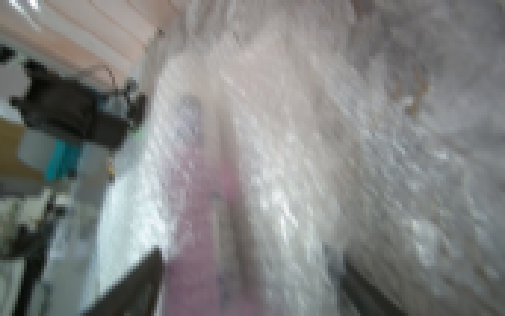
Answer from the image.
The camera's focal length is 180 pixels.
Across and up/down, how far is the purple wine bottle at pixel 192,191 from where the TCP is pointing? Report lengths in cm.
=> left by 3.5 cm, up by 1.6 cm
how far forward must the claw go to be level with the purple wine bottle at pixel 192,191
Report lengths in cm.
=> approx. 3.2 cm
